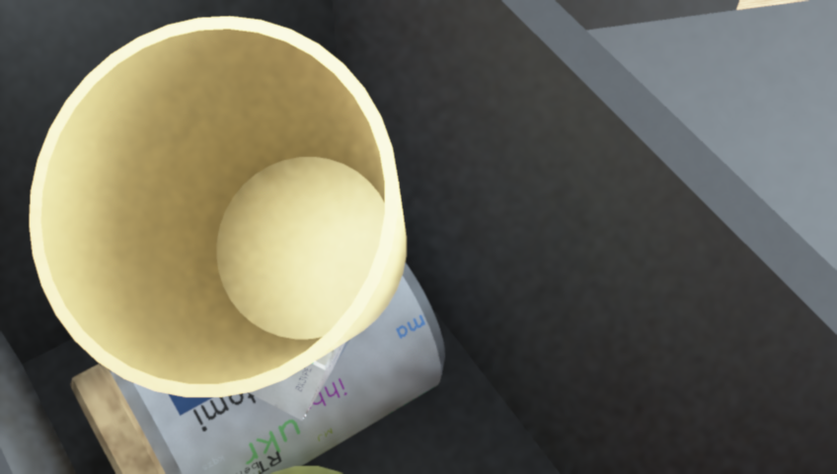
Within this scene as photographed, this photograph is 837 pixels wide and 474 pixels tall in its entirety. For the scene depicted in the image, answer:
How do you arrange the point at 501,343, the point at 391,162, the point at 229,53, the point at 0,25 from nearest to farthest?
the point at 391,162, the point at 229,53, the point at 0,25, the point at 501,343

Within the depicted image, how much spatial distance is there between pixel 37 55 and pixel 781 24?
429 mm

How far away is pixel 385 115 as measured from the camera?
440 mm

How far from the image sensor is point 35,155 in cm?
40.1

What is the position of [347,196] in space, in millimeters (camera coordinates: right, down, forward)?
(-22, -13, 333)

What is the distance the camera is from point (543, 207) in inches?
13.90

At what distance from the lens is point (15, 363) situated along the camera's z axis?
1.443 feet

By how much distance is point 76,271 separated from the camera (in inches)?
10.43

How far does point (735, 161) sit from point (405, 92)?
229mm

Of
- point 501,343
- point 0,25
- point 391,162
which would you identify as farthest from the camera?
point 501,343

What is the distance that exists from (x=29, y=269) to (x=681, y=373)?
0.891 ft

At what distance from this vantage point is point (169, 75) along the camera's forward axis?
0.27 meters

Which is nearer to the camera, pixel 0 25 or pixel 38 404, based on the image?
pixel 0 25

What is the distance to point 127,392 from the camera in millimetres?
393

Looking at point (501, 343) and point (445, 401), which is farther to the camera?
point (445, 401)

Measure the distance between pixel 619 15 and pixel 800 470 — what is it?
58.7cm

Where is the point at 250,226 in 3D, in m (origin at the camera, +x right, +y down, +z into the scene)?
(-0.053, -0.003, 0.337)

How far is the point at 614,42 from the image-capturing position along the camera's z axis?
24.02 inches

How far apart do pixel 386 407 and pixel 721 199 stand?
0.647ft

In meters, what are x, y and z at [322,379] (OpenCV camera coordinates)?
(-0.031, 0.046, 0.344)

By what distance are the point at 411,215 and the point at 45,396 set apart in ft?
0.60

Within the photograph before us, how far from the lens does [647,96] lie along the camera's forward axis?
29.2cm
